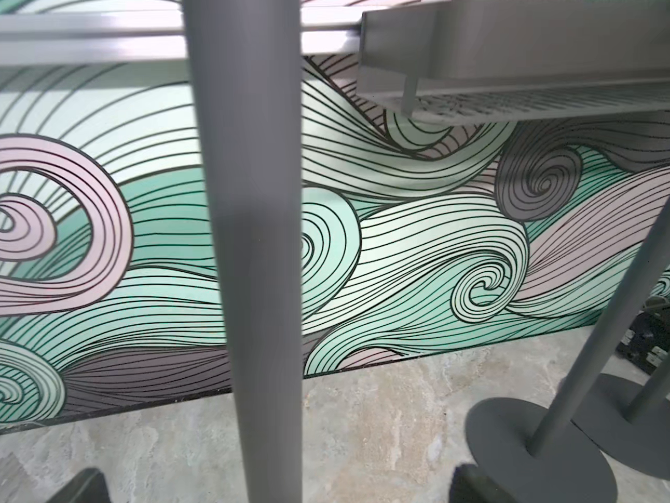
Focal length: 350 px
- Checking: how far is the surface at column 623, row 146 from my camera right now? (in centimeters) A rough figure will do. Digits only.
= 51
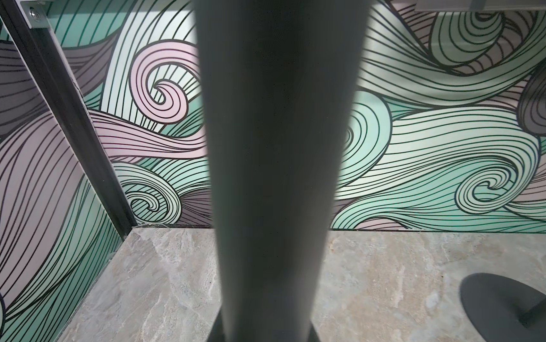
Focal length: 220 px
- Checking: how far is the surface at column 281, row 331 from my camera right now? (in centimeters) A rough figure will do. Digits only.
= 6
